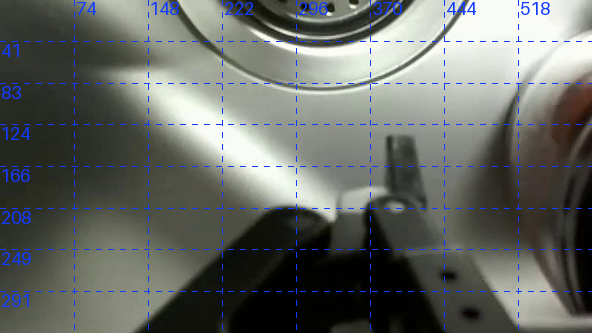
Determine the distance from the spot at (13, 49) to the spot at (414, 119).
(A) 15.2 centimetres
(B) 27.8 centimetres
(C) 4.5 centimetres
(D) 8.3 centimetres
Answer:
A
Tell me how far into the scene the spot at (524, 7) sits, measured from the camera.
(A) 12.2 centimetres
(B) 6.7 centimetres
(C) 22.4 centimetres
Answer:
C
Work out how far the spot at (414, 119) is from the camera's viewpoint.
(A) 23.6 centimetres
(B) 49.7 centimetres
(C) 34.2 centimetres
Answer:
A
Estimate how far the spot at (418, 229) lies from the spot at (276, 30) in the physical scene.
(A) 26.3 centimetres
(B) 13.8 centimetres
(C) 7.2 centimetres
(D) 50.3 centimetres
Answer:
B
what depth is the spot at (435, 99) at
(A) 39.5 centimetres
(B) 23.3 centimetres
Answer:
B
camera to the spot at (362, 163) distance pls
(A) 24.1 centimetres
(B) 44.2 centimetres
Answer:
A
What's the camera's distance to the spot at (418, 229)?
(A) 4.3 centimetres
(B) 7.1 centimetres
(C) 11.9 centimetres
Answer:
C
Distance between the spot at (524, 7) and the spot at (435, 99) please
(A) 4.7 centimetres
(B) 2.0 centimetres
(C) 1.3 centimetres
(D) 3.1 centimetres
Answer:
A
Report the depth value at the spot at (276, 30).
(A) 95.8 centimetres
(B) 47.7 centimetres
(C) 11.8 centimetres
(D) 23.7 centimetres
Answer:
D
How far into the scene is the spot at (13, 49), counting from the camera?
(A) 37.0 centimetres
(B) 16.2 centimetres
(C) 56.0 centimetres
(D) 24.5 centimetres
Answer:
D
